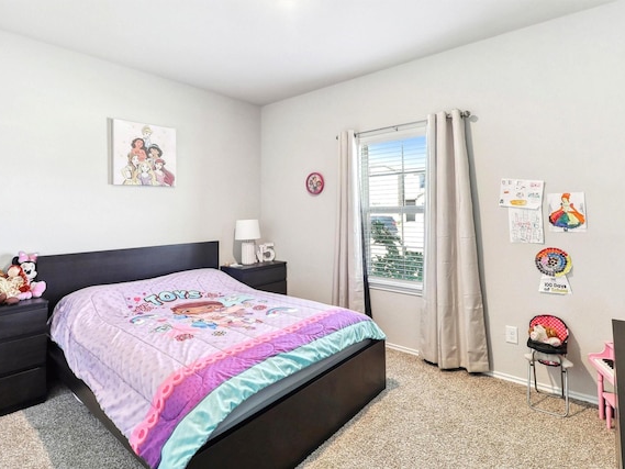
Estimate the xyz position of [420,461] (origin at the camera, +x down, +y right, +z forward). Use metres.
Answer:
(1.13, 0.53, 1.74)

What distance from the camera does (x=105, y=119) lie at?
2.85 m

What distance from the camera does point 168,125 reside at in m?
3.26

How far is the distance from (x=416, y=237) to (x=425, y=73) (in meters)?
1.39

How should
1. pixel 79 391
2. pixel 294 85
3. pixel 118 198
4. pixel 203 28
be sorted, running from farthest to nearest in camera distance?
pixel 294 85
pixel 118 198
pixel 203 28
pixel 79 391

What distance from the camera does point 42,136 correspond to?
8.28 ft

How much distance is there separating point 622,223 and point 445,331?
1312 mm

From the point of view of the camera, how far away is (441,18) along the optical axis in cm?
233

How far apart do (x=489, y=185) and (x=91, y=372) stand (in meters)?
2.87

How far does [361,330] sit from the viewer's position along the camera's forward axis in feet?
7.49

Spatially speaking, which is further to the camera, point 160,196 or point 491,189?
point 160,196

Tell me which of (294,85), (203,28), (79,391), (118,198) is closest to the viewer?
(79,391)

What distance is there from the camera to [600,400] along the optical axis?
212cm

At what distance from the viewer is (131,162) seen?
2.98 metres

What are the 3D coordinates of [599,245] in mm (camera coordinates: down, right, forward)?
(70, 1817, 2270)

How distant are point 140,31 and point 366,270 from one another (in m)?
2.65

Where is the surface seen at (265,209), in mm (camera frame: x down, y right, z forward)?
(-304, -575, 4162)

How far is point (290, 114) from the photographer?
3865 millimetres

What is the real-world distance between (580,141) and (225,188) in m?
3.07

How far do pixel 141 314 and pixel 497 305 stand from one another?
8.48 feet

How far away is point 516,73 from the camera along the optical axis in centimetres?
251

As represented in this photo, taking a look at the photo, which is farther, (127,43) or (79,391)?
(127,43)

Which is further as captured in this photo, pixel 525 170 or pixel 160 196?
pixel 160 196
